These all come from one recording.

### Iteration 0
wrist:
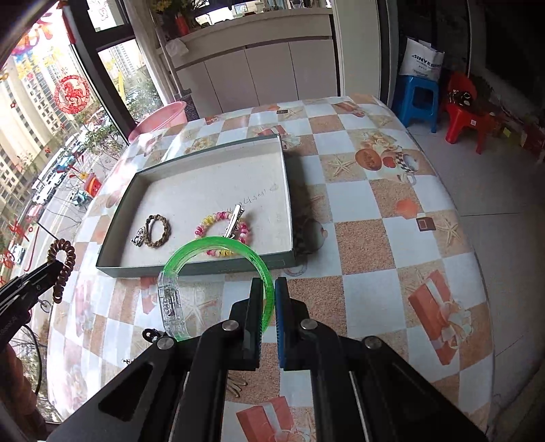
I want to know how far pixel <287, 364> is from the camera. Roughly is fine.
~6 centimetres
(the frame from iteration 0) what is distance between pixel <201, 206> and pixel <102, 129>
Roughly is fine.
~129 centimetres

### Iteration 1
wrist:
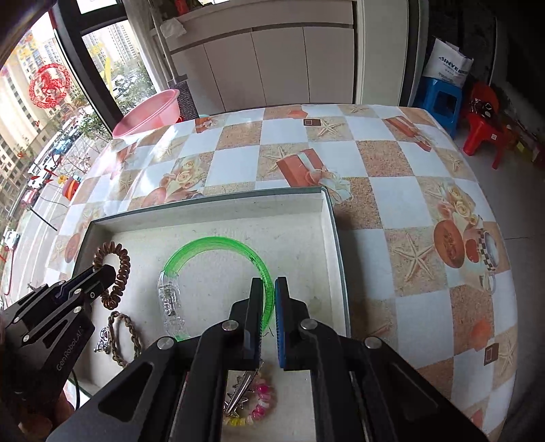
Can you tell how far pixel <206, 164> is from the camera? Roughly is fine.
~26 centimetres
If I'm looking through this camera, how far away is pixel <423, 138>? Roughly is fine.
~23 centimetres
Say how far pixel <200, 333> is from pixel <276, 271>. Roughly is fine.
~8 centimetres

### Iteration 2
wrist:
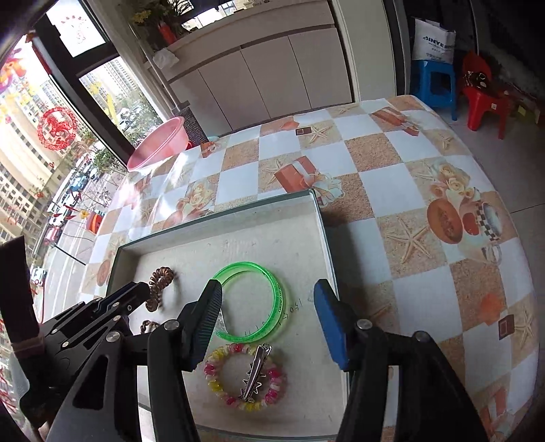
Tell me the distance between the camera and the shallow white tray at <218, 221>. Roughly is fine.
~23 centimetres
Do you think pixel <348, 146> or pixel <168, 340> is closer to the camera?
pixel <168, 340>
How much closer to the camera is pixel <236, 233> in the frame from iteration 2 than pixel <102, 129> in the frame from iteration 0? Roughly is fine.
67 centimetres
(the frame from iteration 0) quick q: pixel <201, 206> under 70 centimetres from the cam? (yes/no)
yes
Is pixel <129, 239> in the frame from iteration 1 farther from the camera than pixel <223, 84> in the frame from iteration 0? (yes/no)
no
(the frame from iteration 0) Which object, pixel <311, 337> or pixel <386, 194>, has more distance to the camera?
pixel <386, 194>
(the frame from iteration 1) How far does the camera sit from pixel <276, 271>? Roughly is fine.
~17 centimetres
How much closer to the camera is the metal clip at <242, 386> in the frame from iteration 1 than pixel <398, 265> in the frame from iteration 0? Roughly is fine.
7 centimetres
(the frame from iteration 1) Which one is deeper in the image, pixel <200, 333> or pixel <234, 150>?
pixel <234, 150>
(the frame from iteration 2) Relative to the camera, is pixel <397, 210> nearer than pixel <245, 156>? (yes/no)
yes
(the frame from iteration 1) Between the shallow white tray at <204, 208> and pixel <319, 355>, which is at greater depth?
the shallow white tray at <204, 208>
